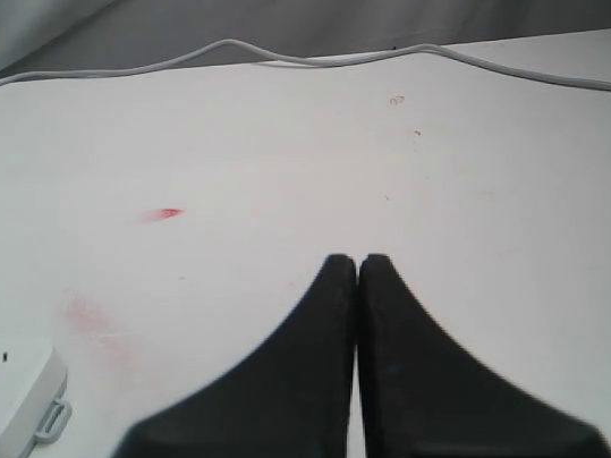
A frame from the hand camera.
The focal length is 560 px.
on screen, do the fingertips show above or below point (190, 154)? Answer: Below
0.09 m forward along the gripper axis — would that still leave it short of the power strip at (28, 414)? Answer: Yes
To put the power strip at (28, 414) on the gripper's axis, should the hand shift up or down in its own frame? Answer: Down
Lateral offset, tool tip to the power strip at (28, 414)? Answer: 161 mm to the left
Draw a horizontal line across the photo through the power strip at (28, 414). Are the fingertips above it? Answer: Yes
